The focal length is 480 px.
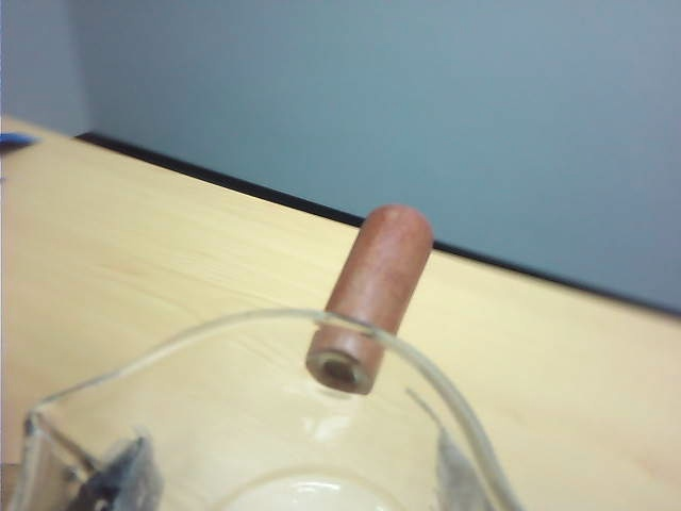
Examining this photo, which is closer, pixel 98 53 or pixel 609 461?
pixel 609 461

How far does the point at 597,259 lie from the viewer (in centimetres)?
49.2

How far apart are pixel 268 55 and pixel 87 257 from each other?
295 mm

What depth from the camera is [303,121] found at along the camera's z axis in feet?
1.885

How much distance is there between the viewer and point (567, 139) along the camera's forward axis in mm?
448

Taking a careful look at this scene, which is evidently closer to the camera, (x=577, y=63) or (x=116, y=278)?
(x=577, y=63)

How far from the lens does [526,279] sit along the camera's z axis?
534 millimetres

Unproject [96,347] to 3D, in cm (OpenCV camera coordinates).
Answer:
(-20.6, 7.7, 40.0)

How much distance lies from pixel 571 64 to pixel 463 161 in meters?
0.130

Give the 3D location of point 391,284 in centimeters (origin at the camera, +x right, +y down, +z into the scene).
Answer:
(0.9, 0.7, 10.2)

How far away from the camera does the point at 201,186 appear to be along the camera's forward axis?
643 millimetres

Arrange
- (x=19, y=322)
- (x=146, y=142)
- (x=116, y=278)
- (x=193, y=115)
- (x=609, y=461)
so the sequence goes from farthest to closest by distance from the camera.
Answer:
(x=146, y=142)
(x=193, y=115)
(x=116, y=278)
(x=19, y=322)
(x=609, y=461)

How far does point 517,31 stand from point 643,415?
1.100ft

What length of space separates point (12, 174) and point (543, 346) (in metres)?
0.664

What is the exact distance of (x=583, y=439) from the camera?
365 mm

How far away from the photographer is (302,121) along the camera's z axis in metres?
0.575

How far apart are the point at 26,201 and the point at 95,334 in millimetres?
267

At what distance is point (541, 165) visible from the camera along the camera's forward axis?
1.540 feet

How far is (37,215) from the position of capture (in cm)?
55.1

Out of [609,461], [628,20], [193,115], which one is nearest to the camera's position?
[609,461]

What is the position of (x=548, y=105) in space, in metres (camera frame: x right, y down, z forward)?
(0.183, -0.134, 0.440)

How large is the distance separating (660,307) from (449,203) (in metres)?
0.235

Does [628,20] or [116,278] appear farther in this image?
[116,278]
